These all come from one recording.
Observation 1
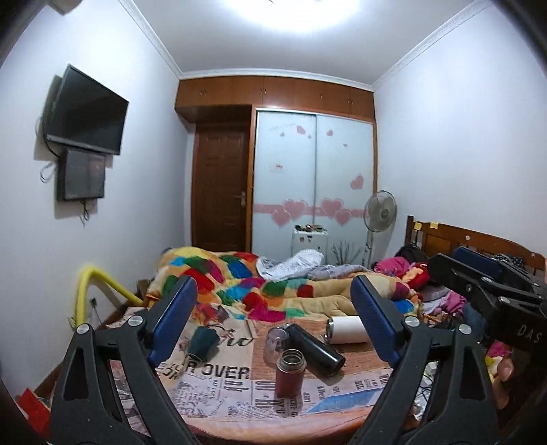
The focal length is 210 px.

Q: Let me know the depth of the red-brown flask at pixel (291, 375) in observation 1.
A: 33.0 cm
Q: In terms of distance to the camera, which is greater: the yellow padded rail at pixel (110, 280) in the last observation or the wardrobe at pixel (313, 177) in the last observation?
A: the wardrobe
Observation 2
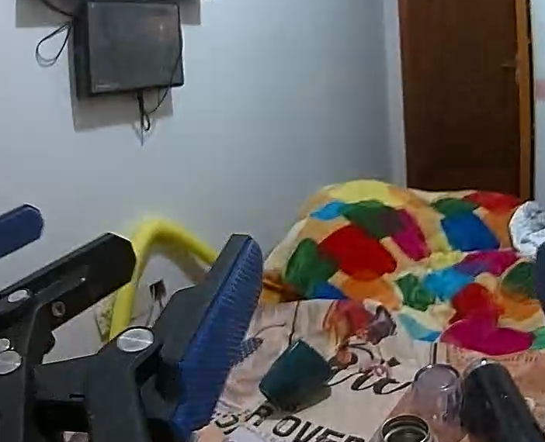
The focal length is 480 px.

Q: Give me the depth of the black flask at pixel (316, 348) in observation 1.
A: 45.0 cm
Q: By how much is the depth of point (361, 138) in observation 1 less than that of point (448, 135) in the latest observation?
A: 62.6 cm
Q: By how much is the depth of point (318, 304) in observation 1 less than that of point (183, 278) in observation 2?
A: 97.6 cm
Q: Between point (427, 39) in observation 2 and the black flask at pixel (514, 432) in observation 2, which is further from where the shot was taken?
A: point (427, 39) in observation 2
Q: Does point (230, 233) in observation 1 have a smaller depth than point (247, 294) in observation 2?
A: no
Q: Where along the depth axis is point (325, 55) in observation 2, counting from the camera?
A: 248.4 cm
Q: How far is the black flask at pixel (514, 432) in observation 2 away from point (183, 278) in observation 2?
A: 155.4 cm
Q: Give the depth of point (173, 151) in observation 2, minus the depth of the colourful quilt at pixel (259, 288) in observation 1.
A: 68.1 cm
